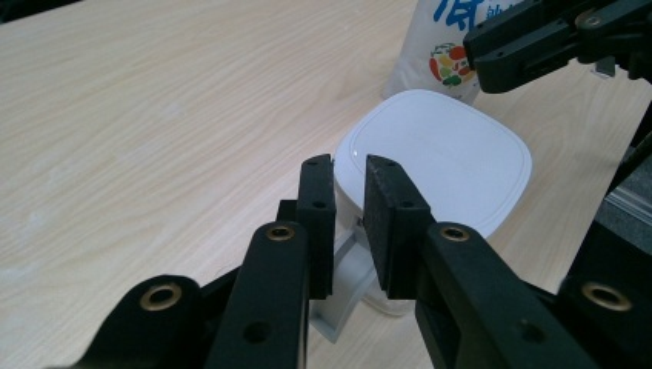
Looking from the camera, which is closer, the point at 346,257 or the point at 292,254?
the point at 292,254

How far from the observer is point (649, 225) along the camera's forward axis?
105.9 centimetres

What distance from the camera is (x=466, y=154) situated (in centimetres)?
14.9

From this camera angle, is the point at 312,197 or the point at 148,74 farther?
the point at 148,74

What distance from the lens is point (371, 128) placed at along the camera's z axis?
0.152 m

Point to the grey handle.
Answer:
(343, 289)

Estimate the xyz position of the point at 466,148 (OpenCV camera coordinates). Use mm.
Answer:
(64, -17, 152)

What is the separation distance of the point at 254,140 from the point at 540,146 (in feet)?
0.897

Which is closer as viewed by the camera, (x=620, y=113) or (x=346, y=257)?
(x=346, y=257)

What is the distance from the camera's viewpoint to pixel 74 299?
0.211 meters

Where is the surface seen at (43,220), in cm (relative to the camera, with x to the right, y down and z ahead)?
(-20.6, 2.6, 24.2)

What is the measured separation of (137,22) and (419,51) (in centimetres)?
34.2

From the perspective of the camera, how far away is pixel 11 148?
0.278 m

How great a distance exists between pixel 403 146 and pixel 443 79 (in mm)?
180

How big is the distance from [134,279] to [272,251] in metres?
0.198

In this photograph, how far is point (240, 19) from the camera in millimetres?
422

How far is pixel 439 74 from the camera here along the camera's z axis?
291 mm

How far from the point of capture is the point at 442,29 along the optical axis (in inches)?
10.37
